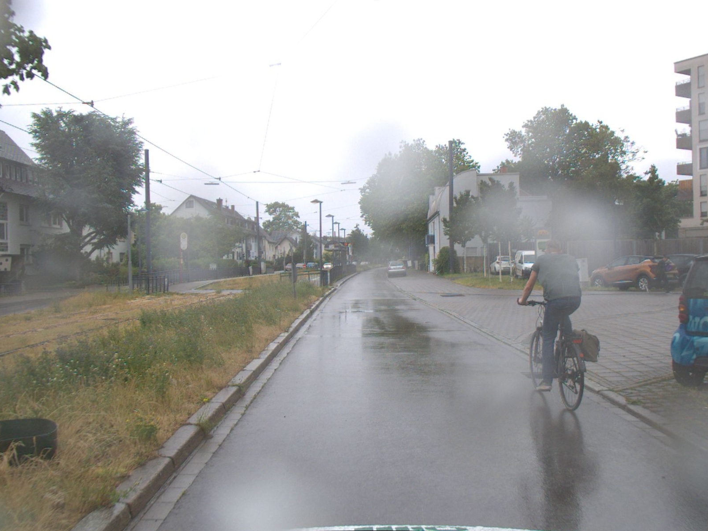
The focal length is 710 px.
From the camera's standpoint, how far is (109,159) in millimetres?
52294

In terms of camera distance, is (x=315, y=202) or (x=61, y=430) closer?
(x=61, y=430)

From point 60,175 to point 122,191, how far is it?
14.4 ft

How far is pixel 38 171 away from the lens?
50390 mm

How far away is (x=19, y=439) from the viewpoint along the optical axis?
546 centimetres

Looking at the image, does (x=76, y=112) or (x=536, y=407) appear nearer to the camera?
(x=536, y=407)

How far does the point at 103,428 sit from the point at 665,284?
5035 mm

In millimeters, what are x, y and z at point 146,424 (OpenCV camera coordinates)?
(-1612, 1177, 5606)

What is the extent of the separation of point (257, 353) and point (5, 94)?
647 centimetres

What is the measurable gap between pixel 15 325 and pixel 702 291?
62.2ft

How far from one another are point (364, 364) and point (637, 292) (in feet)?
15.8

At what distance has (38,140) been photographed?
166 ft

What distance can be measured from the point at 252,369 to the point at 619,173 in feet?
199

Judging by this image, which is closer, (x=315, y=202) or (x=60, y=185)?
(x=315, y=202)

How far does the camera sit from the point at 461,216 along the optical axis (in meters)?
58.3

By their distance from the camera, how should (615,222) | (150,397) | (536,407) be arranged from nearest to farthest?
(150,397) → (536,407) → (615,222)

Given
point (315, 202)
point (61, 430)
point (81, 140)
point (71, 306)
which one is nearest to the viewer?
point (61, 430)

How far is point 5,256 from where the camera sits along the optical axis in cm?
4855

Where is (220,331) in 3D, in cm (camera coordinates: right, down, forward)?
(-222, 104, 1198)

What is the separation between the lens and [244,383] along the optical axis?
832cm

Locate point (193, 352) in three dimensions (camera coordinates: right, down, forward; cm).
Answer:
(-207, 107, 928)

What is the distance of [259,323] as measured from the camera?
15739 millimetres

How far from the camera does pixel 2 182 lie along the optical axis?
1956 inches
